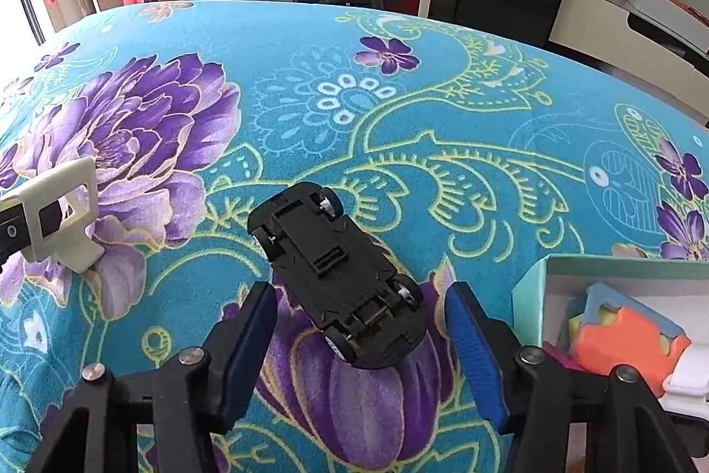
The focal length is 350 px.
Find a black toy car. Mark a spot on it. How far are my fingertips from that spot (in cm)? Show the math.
Where the fingertips would meet: pixel (360, 295), depth ≈ 12.9 cm
Black toy car: pixel (340, 275), depth ≈ 11.5 cm
Ahead = object depth − fingertip depth = 11.5 − 12.9 = -1.4 cm
Right of the fingertips ≈ -0.7 cm
Down from the fingertips ≈ -1.1 cm
Distance = √(ahead² + right² + down²) = √((-1.4)² + (-0.7)² + (-1.1)²) = 1.9 cm
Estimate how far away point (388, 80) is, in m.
0.203
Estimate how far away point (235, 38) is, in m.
0.240
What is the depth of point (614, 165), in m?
0.175
